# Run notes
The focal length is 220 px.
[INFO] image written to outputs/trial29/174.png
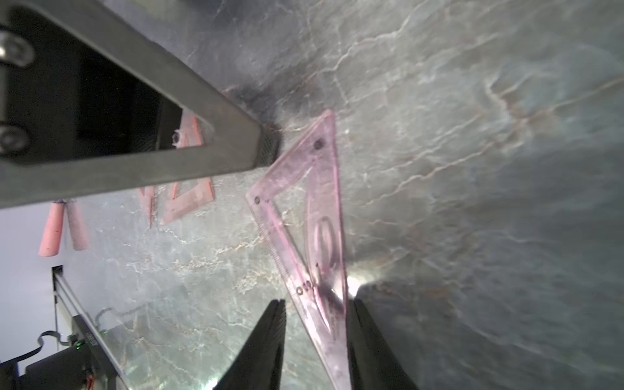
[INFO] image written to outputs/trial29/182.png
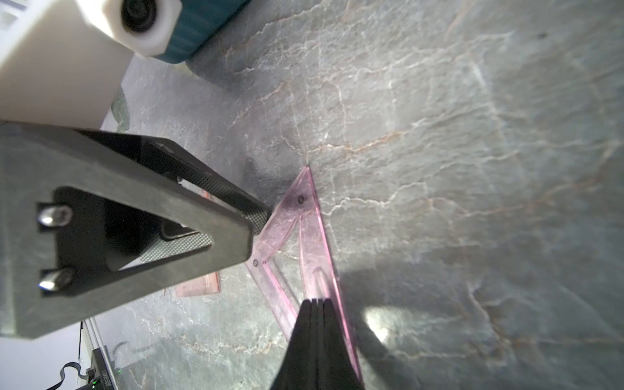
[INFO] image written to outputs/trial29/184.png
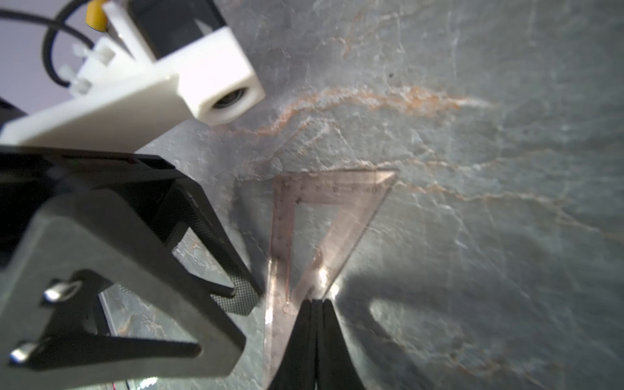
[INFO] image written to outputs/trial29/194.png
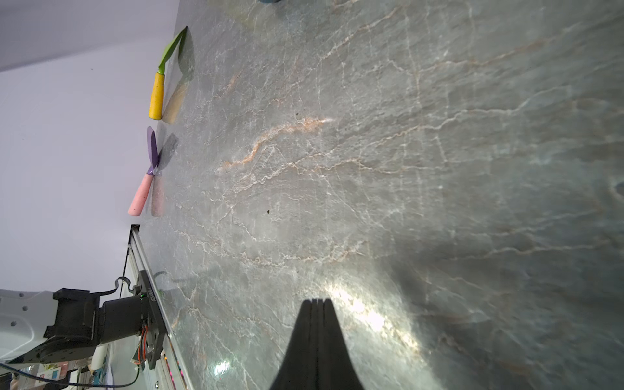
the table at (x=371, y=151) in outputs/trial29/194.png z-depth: 13.1 cm
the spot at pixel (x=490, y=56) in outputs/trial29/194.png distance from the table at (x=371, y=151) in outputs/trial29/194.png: 6.5 cm
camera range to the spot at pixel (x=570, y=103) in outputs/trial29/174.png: 6.0 cm
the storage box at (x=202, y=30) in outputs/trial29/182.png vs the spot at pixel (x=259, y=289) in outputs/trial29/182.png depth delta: 3.0 cm
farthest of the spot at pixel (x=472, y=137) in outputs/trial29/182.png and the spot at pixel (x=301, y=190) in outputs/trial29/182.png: the spot at pixel (x=301, y=190) in outputs/trial29/182.png
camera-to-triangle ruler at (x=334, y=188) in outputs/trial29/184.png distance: 11.0 cm
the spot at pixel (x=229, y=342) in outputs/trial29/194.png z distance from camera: 21.4 cm
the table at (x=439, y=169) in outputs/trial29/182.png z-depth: 7.7 cm
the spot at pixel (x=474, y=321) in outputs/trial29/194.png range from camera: 9.1 cm
